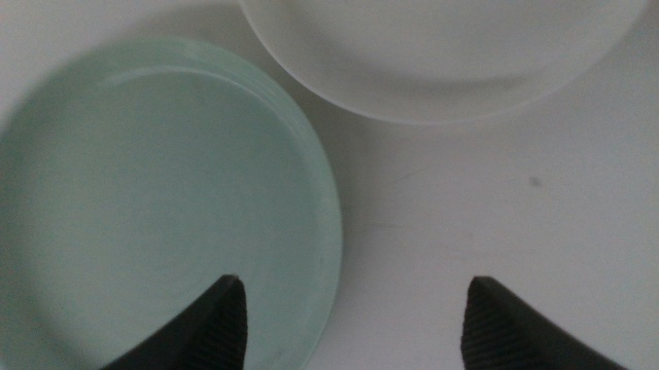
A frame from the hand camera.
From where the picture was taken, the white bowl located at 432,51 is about 20.9cm away.
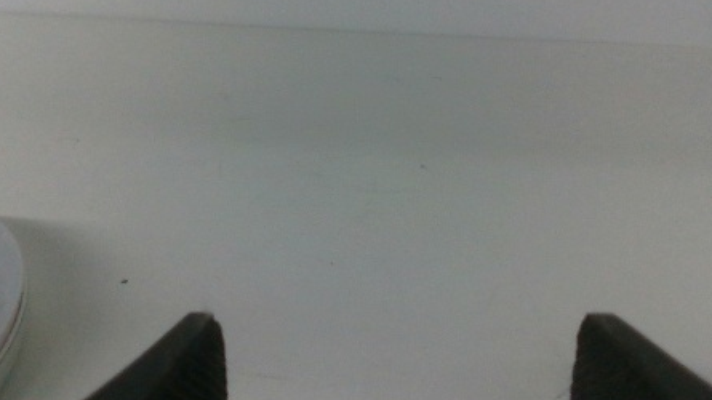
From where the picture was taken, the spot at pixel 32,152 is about 45.5cm away.
